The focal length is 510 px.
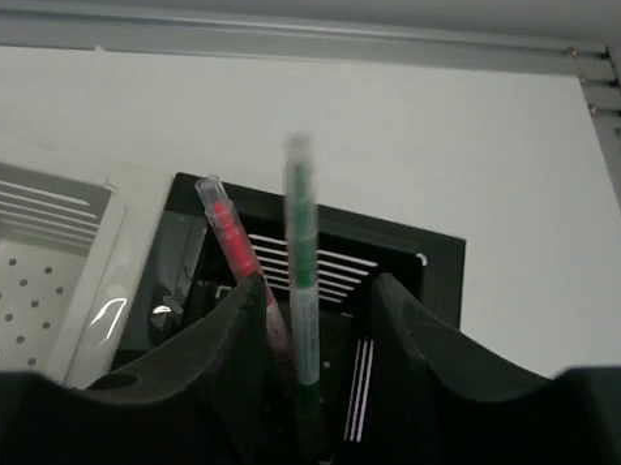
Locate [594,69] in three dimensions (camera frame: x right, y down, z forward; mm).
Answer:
(245, -141, 426)

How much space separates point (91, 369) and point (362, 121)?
248 millimetres

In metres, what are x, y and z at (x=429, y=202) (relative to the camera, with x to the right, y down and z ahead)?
(0.079, -0.020, 0.335)

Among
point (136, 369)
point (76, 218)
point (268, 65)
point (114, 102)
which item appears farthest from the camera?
point (268, 65)

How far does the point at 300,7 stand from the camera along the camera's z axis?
0.392 m

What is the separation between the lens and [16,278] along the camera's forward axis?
0.828 ft

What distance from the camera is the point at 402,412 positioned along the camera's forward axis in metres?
0.079

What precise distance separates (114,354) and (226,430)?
0.091 metres

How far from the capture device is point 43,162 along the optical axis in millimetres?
168

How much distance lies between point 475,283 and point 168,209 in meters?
0.216

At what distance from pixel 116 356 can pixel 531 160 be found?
31.2 cm

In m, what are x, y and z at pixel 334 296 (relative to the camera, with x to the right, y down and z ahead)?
(0.012, 0.030, 0.246)

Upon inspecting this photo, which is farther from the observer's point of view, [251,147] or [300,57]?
[300,57]

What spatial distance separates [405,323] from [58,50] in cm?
32.0

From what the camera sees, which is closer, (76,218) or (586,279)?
(76,218)

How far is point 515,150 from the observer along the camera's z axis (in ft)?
1.185

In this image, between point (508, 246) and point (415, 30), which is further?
point (415, 30)

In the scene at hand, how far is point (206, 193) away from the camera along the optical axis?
0.533 feet

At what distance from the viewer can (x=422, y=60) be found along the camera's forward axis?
0.390 metres

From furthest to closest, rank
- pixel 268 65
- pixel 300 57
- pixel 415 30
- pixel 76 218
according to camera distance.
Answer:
pixel 415 30
pixel 300 57
pixel 268 65
pixel 76 218

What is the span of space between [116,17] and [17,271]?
0.204m

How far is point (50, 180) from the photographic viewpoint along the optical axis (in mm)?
172

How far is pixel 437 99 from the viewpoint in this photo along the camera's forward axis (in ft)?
1.197
